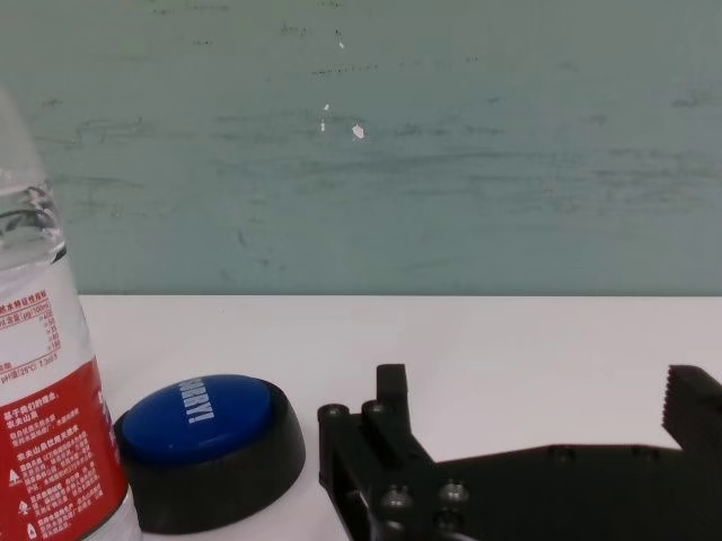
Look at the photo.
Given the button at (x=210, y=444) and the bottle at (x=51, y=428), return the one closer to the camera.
The bottle

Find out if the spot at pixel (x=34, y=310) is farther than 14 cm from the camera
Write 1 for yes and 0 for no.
1

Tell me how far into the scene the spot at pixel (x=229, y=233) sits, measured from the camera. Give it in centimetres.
54.1 cm

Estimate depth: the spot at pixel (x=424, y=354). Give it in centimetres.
41.6 cm

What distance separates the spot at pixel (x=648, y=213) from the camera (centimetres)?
45.1 cm

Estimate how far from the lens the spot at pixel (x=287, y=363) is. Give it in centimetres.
42.5 cm

